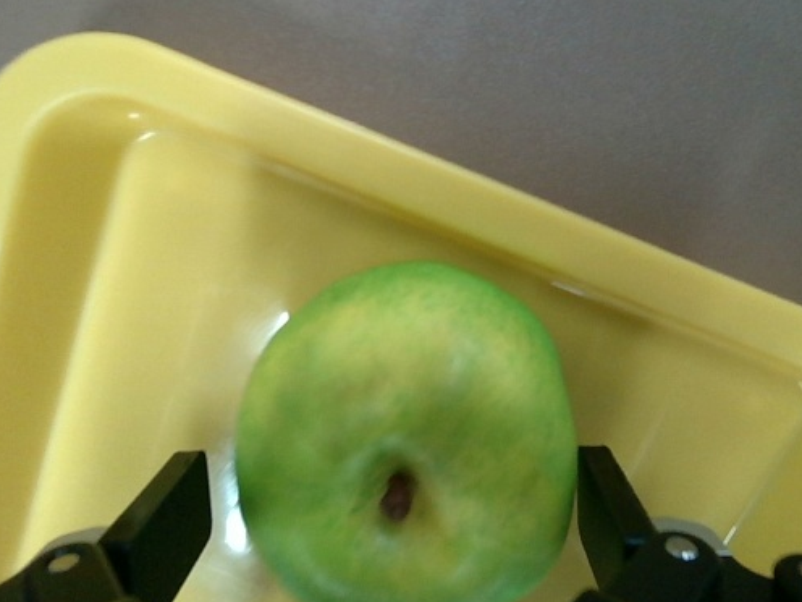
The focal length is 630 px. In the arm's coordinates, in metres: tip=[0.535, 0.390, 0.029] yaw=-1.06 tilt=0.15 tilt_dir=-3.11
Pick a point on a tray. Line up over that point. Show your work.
Tray: at (152, 204)
Going straight down, the gripper lands at: (394, 460)
Gap right in the picture ≈ -0.070 m
Gap up in the picture ≈ 0.064 m
Picture right, in the arm's axes = (cos(yaw), sin(yaw)) = (cos(-1.06), sin(-1.06)) = (0.489, -0.872)
Picture up, in the arm's axes = (-sin(yaw), cos(yaw)) = (0.872, 0.489)
Move = gap right × picture right + gap up × picture up = -0.070 × (0.489, -0.872) + 0.064 × (0.872, 0.489) = (0.022, 0.092) m
Target = tip + move = (0.535, 0.390) + (0.022, 0.092) = (0.557, 0.482) m
Distance to move = √(0.022² + 0.092²) = 0.095 m
Already lined up (within 0.02 m)? 0.095 ≥ 0.02, so no
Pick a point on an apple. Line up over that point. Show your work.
Apple: at (405, 447)
Going straight down, the gripper lands at: (394, 460)
Gap right in the picture ≈ 0.007 m
Gap up in the picture ≈ 0.027 m
Picture right, in the arm's axes = (cos(yaw), sin(yaw)) = (cos(-1.06), sin(-1.06)) = (0.489, -0.872)
Picture up, in the arm's axes = (-sin(yaw), cos(yaw)) = (0.872, 0.489)
Move = gap right × picture right + gap up × picture up = 0.007 × (0.489, -0.872) + 0.027 × (0.872, 0.489) = (0.027, 0.007) m
Target = tip + move = (0.535, 0.390) + (0.027, 0.007) = (0.562, 0.397) m
Distance to move = √(0.027² + 0.007²) = 0.028 m
Already lined up (within 0.02 m)? 0.028 ≥ 0.02, so no
